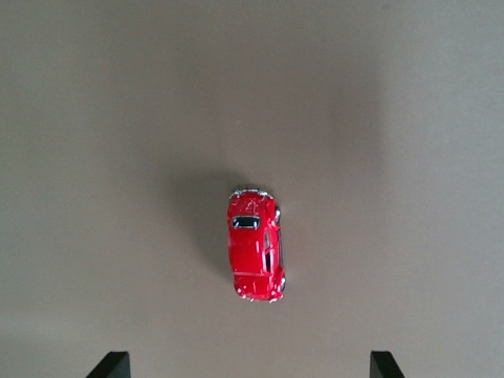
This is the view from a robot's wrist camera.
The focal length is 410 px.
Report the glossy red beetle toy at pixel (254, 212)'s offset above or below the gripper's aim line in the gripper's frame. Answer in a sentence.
In the end effector's frame, the vertical correction needed to align with the glossy red beetle toy at pixel (254, 212) is 0.040 metres up.

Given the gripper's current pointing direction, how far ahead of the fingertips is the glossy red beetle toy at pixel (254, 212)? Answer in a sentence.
The forward offset of the glossy red beetle toy at pixel (254, 212) from the gripper's fingertips along the gripper's axis is 0.191 metres.

